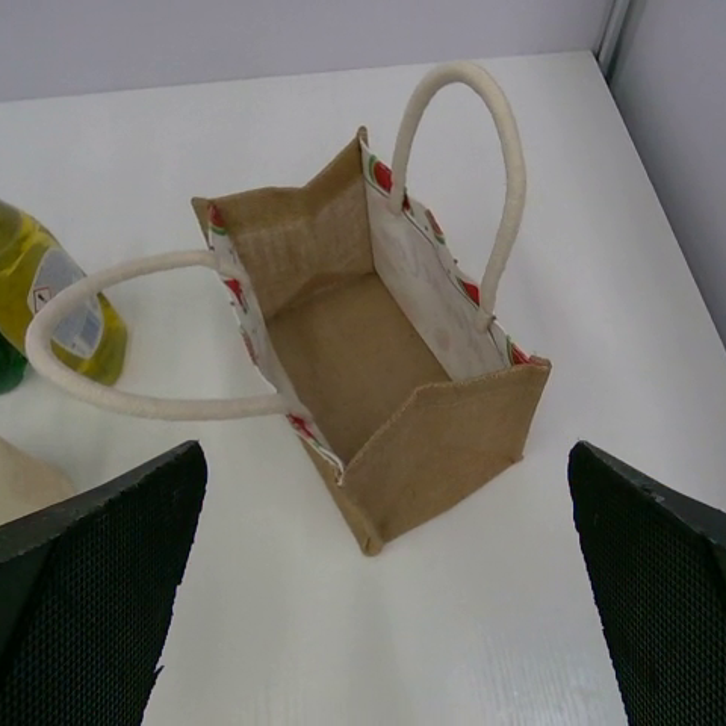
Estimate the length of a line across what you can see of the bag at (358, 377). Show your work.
Physical span ≈ 25.6 cm
Edge pixels: (244, 192), (441, 511)
Span in the image = √((441 − 244)² + (511 − 192)²) = 375 px
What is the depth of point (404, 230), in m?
0.418
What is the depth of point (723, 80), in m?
0.504
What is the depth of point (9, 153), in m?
0.624
